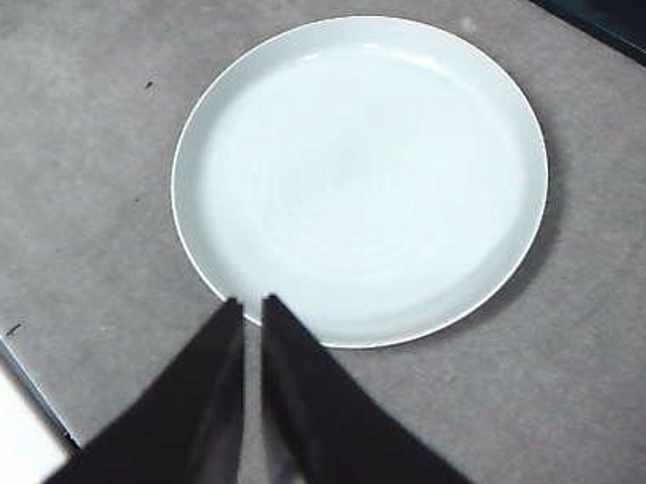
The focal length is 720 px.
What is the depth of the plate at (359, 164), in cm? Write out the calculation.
Real size ≈ 18.4 cm
Edge pixels: (186, 122), (534, 236)
Apparent size = √((534 − 186)² + (236 − 122)²) = 366 px
Distance = focal length × real size ÷ apparent size = 720 × 18.4 ÷ 366 = 36.2 cm
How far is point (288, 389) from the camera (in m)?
0.09
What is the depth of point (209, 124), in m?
0.40
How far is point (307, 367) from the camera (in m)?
0.09
